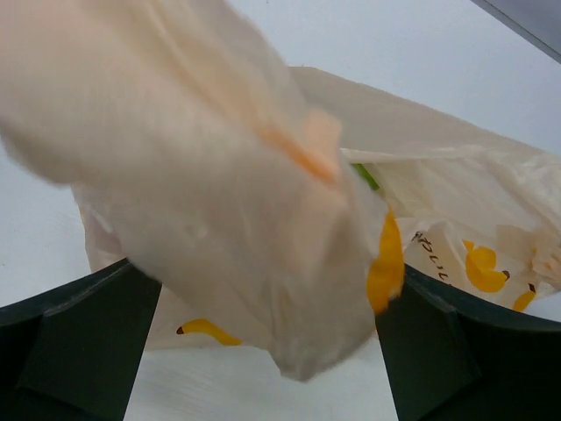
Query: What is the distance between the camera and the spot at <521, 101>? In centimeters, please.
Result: Roughly 49.4 centimetres.
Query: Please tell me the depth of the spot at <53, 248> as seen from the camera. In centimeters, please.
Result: Roughly 28.6 centimetres.
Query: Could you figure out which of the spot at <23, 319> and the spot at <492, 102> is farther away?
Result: The spot at <492, 102>.
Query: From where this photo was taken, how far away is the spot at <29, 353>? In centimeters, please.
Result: Roughly 7.2 centimetres.
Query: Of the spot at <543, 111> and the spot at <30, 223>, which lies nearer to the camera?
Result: The spot at <30, 223>.
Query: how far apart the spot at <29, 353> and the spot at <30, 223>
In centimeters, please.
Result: Roughly 26.4 centimetres.
